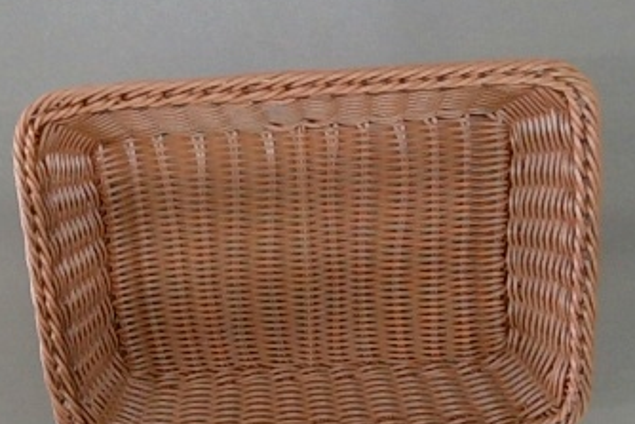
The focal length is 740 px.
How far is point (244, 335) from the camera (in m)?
0.507
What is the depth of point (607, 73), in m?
0.463
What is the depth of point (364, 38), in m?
0.465
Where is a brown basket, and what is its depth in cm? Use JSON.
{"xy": [284, 261], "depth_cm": 49.6}
